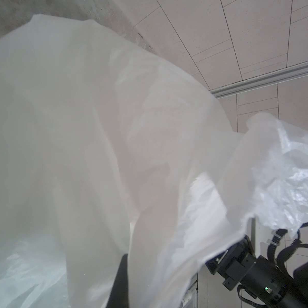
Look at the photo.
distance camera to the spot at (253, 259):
27.8 cm
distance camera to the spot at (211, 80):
77.7 cm
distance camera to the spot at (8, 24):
21.8 cm
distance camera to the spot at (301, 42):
60.7 cm
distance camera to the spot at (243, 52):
63.4 cm
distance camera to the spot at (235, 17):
51.2 cm
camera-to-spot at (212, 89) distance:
83.0 cm
